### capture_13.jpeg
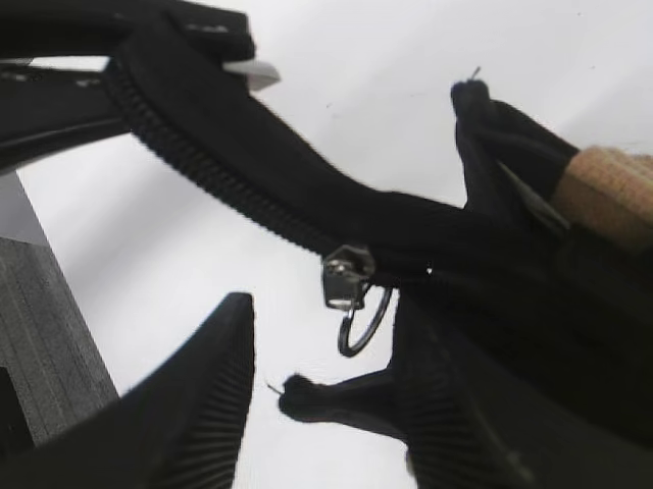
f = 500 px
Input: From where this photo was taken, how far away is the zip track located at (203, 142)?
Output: 92 millimeters
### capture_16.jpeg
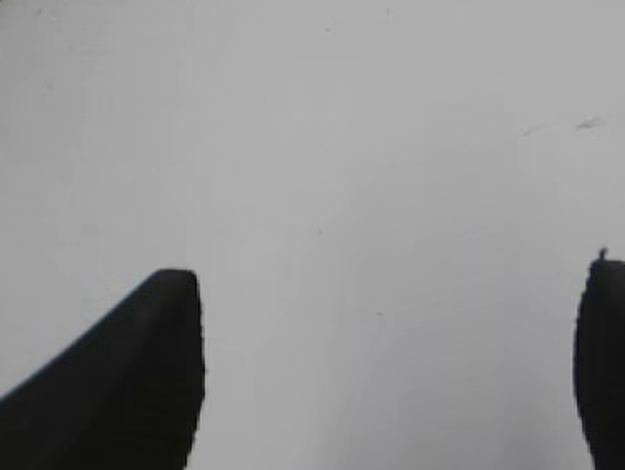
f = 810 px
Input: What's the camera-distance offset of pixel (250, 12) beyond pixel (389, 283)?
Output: 81 millimeters
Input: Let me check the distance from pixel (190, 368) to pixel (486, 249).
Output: 267 millimeters
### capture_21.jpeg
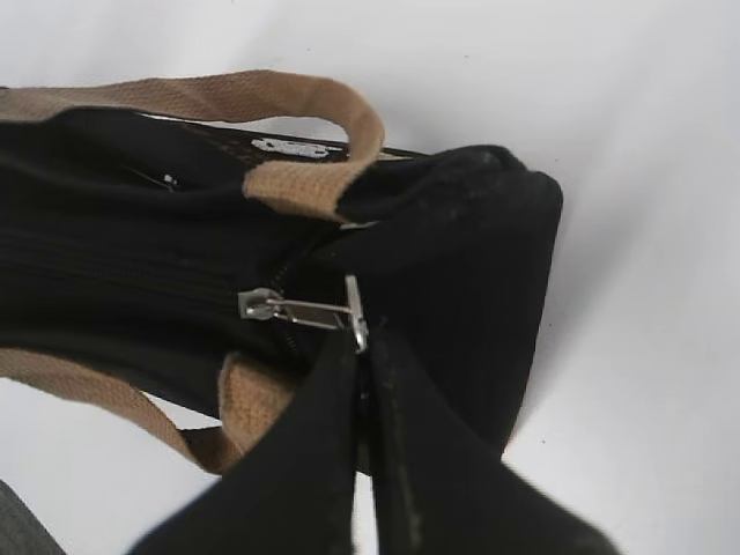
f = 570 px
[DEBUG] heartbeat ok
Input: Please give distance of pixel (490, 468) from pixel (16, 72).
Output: 485 millimeters
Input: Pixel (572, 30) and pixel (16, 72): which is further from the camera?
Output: pixel (16, 72)
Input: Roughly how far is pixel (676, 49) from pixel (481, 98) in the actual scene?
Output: 98 millimeters
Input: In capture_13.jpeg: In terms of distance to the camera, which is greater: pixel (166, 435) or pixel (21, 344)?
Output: pixel (21, 344)
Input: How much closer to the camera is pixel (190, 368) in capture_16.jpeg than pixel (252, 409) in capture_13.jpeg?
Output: 230 millimeters
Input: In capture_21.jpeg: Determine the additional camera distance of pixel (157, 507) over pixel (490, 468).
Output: 299 millimeters
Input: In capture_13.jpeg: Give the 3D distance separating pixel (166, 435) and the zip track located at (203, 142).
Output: 51 millimeters
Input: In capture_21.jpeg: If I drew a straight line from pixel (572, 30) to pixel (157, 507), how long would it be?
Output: 379 millimeters
